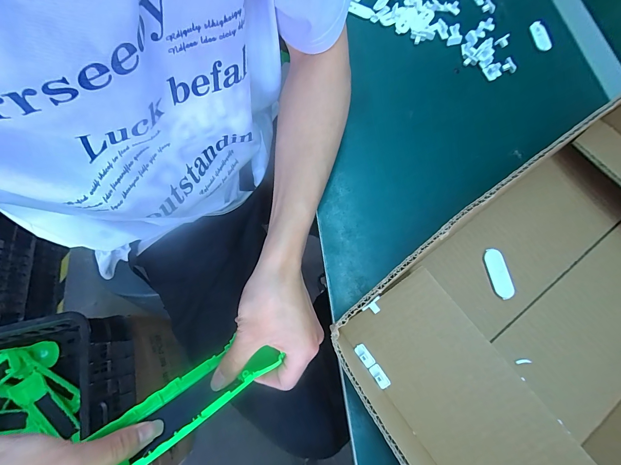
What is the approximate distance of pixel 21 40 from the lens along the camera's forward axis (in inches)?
5.80

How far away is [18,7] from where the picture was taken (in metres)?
0.14

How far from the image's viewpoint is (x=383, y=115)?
1.225 feet

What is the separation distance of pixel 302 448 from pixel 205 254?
0.875 ft

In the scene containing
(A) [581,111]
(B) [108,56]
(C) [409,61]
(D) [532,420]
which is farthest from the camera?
(C) [409,61]

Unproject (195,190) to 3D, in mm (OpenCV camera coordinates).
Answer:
(-126, -46, 323)

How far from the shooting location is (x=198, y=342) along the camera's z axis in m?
0.37

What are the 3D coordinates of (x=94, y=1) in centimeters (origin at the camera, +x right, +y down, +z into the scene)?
(-11.6, -12.4, 15.8)

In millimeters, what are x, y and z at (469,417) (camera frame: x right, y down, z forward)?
(133, 154, 246)

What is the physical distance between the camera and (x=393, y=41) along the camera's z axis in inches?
16.28

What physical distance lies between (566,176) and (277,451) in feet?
3.30

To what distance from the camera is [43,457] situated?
17.8 cm

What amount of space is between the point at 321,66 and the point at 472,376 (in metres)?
0.32

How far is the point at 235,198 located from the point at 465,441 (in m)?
0.38

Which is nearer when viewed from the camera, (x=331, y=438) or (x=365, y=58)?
(x=331, y=438)

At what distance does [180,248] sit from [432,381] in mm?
340

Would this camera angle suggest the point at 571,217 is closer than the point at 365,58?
Yes

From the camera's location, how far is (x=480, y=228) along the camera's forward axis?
31.7cm

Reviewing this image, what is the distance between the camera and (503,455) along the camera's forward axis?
0.771 feet

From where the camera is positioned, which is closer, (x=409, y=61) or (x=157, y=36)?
(x=157, y=36)

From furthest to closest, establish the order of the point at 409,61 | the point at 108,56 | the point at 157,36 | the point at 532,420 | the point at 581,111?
the point at 409,61 → the point at 581,111 → the point at 532,420 → the point at 157,36 → the point at 108,56

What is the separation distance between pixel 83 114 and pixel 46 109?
20 millimetres

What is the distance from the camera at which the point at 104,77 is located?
183mm
